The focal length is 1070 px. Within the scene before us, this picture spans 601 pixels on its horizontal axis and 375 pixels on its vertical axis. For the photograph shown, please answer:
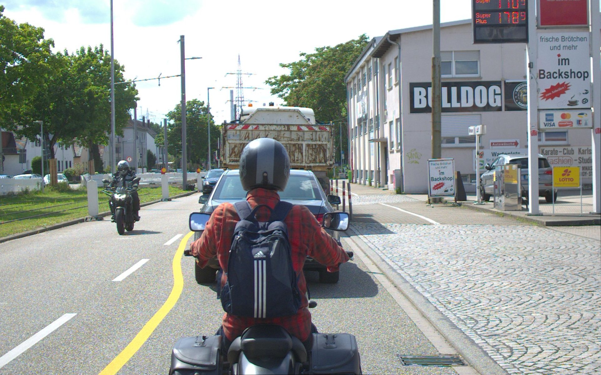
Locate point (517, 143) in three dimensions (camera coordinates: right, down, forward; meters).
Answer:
(10.14, -1.83, 49.62)

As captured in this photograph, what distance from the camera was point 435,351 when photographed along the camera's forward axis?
902 centimetres

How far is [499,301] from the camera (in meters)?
11.6

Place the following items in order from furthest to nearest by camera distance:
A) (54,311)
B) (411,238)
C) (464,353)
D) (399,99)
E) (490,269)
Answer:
(399,99) → (411,238) → (490,269) → (54,311) → (464,353)

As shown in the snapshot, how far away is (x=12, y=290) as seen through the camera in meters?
13.5

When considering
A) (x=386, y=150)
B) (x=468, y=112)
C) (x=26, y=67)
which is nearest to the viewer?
(x=468, y=112)

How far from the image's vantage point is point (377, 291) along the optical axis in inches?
515

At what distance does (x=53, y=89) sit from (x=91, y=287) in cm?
5108

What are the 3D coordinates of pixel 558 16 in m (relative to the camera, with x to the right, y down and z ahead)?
(6.18, -3.96, 25.44)

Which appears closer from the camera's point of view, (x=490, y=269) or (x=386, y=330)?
(x=386, y=330)

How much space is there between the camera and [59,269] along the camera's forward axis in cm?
1589

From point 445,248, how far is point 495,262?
8.69ft

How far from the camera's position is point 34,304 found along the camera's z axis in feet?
39.7

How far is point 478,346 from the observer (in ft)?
29.6

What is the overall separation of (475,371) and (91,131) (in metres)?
67.4

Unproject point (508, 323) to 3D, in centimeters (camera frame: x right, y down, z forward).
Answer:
(200, 132, 1018)

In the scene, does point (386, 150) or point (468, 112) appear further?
point (386, 150)

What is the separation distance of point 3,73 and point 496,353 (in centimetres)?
5165

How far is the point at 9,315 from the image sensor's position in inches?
440

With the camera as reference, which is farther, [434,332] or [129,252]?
[129,252]

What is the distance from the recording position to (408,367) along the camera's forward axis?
8361 mm

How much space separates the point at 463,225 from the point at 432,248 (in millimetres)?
5384

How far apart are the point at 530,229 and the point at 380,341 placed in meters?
13.6
